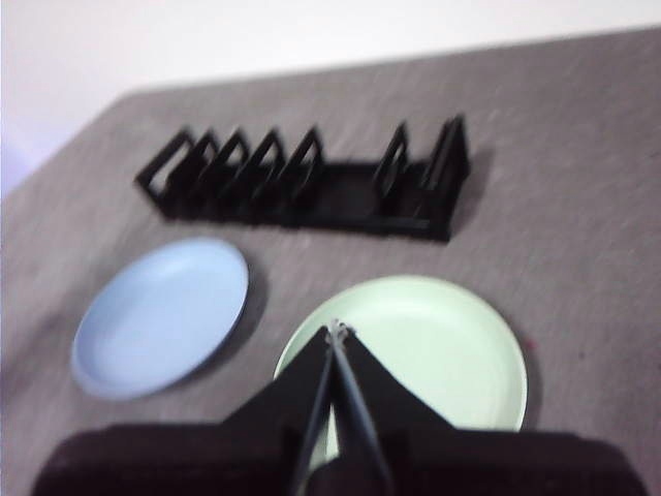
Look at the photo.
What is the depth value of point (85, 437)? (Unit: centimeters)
I'd say 5.6 centimeters.

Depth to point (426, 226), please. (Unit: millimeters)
Point (426, 226) sits about 472 millimeters away.

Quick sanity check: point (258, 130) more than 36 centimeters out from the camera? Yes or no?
yes

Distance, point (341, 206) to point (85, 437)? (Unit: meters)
approx 0.508 meters

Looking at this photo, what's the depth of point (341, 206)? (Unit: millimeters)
I'd say 558 millimeters.

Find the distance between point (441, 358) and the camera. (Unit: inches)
15.4 inches from the camera.

